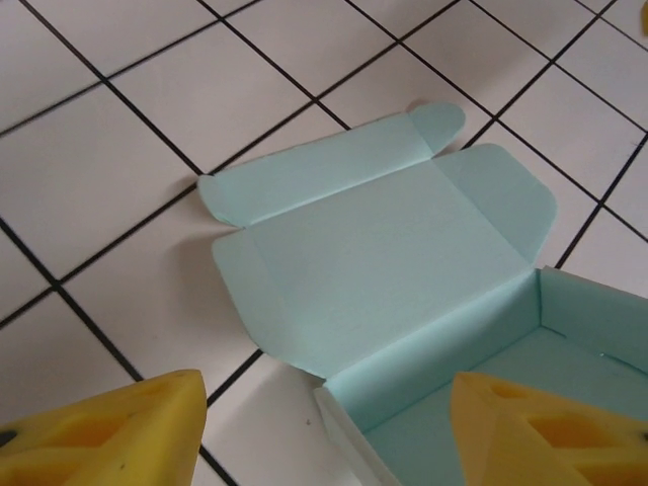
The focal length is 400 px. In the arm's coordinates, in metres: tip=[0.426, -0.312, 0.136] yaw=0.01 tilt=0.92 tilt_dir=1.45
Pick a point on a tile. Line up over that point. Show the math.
Tile: pixel (86, 171)
Going straight down, the gripper lands at: (284, 415)
Offset right in the picture ≈ -0.125 m
Offset up in the picture ≈ 0.131 m
Picture right, in the arm's axes = (cos(yaw), sin(yaw)) = (cos(0.01), sin(0.01)) = (1.000, 0.010)
Picture up, in the arm's axes = (-sin(yaw), cos(yaw)) = (-0.010, 1.000)
Move = offset right · picture right + offset up · picture up = -0.125 · (1.000, 0.010) + 0.131 · (-0.010, 1.000) = (-0.126, 0.130) m
Goal = tip + move = (0.426, -0.312) + (-0.126, 0.130) = (0.300, -0.182) m
Distance to move = √((-0.126)² + 0.130²) = 0.181 m
Already lined up (within 0.02 m)? 0.181 ≥ 0.02, so no
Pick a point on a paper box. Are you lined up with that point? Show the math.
Paper box: pixel (377, 265)
Going straight down, the gripper lands at: (284, 415)
Offset right in the picture ≈ 0.052 m
Offset up in the picture ≈ 0.085 m
Picture right, in the arm's axes = (cos(yaw), sin(yaw)) = (cos(0.01), sin(0.01)) = (1.000, 0.010)
Picture up, in the arm's axes = (-sin(yaw), cos(yaw)) = (-0.010, 1.000)
Move = offset right · picture right + offset up · picture up = 0.052 · (1.000, 0.010) + 0.085 · (-0.010, 1.000) = (0.051, 0.086) m
Goal = tip + move = (0.426, -0.312) + (0.051, 0.086) = (0.477, -0.226) m
Distance to move = √(0.051² + 0.086²) = 0.100 m
Lined up (within 0.02 m)? 0.100 ≥ 0.02, so no
